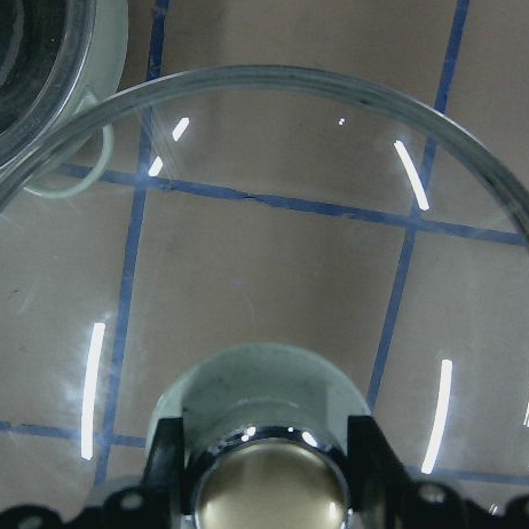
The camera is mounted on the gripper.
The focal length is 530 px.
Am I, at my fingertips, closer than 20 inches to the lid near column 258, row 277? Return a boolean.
true

